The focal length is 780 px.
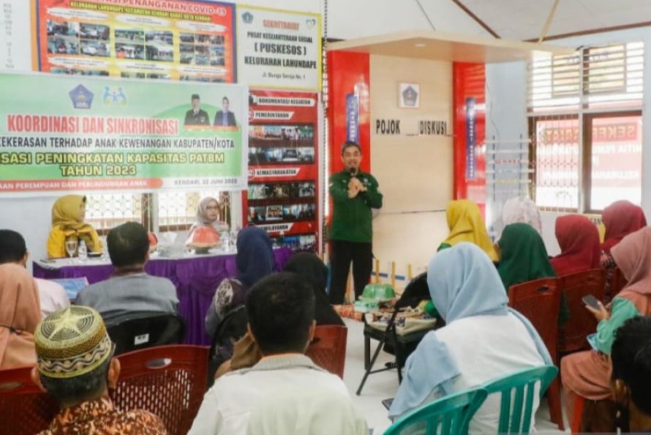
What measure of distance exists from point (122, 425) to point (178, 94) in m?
5.19

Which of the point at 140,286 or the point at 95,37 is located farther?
the point at 95,37

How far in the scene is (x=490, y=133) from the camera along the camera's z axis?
9.06 meters

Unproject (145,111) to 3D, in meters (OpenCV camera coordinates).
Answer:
(-1.49, -0.87, 6.46)

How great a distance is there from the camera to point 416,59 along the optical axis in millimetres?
8178

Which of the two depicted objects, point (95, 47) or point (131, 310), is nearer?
point (131, 310)

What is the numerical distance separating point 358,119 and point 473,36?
54.0 inches

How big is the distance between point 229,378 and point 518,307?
7.03 feet

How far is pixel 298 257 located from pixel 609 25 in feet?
18.0

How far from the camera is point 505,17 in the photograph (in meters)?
8.40

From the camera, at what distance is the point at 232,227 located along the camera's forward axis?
7091 mm

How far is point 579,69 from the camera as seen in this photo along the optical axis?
8252 millimetres

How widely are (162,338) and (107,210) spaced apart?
353cm

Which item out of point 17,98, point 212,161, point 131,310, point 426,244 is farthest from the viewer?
point 426,244

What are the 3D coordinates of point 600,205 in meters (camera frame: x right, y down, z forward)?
(2.93, -0.13, 8.27)

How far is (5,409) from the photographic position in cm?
225

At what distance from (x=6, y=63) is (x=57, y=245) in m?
1.39

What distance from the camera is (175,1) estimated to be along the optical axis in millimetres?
6574

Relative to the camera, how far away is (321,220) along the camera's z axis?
7650 millimetres

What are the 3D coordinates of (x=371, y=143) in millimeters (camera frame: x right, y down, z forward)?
(468, -739, 7850)

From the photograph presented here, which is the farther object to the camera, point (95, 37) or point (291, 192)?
point (291, 192)

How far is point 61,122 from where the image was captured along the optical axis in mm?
6067

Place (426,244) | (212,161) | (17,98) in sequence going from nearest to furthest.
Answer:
(17,98), (212,161), (426,244)
